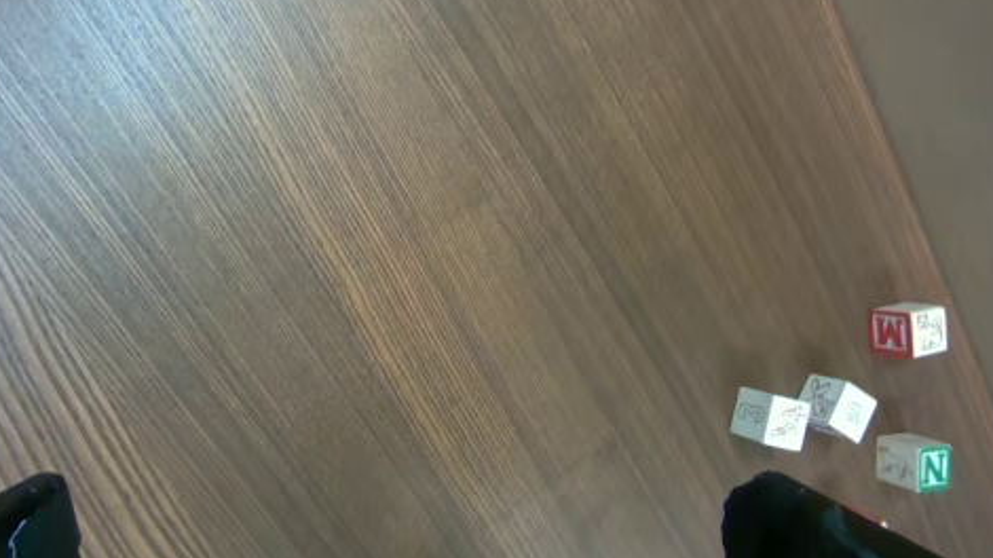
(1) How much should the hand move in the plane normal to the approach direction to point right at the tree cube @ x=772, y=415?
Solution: right: 21.4 centimetres, then down: 18.7 centimetres
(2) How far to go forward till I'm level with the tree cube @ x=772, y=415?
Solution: ~25.9 centimetres
